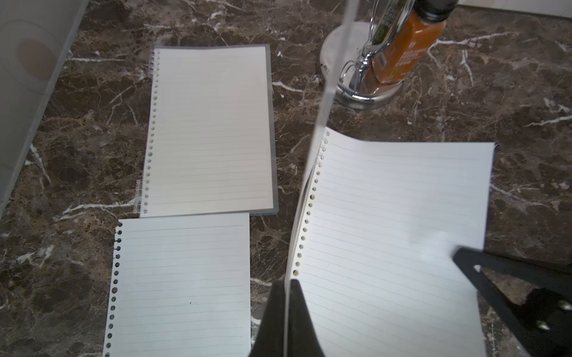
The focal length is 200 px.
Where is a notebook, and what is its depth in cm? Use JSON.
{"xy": [209, 170], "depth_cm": 28.3}
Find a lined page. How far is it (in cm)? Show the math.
Location: (179, 306)
Edges: (110, 284), (249, 284)
Size in pixels = 249 - 110 = 139 px
Actual size ≈ 17.5 cm
Depth = focal length · actual size / size in pixels = 200 · 17.5 / 139 = 25.2 cm
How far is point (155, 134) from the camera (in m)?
0.294
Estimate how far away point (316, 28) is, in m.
0.356
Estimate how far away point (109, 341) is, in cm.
23.9
